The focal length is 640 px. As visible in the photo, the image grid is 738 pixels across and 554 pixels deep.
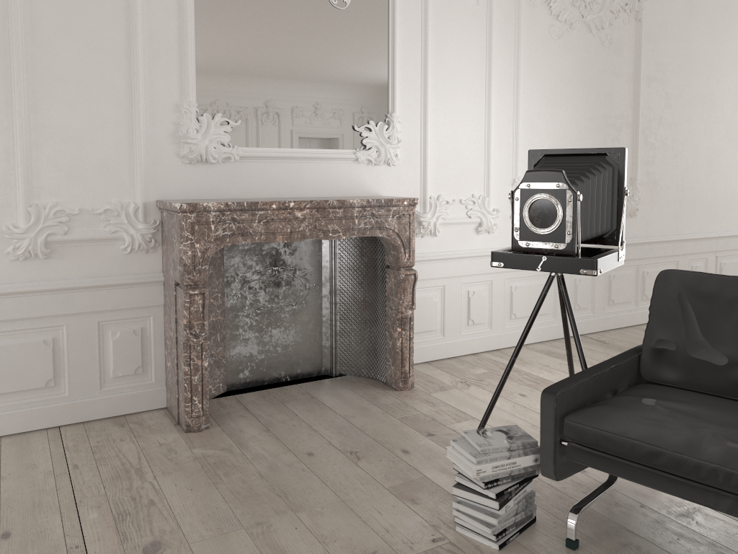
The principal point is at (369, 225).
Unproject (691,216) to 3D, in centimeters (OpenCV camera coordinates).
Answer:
(315, -9, 622)

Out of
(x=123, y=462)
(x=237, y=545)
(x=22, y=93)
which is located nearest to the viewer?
(x=237, y=545)

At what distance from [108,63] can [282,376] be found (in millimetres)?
2235

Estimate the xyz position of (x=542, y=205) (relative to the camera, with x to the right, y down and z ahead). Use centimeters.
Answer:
(81, -9, 297)

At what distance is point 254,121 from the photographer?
13.0 ft

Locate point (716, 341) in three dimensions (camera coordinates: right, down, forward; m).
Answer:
(1.43, 0.47, 2.62)

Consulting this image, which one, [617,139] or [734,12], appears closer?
[617,139]

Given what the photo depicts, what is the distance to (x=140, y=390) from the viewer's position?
3720 mm

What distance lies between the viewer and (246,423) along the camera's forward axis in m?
3.57

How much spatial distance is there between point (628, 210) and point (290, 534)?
4.36 meters

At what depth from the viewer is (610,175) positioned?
3.17m

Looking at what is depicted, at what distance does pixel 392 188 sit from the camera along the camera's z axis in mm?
4501

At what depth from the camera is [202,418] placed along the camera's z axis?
3.46 metres

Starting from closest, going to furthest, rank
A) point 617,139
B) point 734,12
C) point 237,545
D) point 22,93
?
point 237,545
point 22,93
point 617,139
point 734,12

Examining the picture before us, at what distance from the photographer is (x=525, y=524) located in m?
2.49

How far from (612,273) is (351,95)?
9.82 ft

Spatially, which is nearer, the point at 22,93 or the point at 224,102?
the point at 22,93

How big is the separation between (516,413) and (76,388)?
2.50 meters

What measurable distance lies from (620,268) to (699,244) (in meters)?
1.13

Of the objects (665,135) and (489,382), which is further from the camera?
(665,135)

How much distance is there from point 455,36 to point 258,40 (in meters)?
1.53

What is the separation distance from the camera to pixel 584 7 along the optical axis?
5317 millimetres

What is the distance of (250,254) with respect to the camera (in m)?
4.13
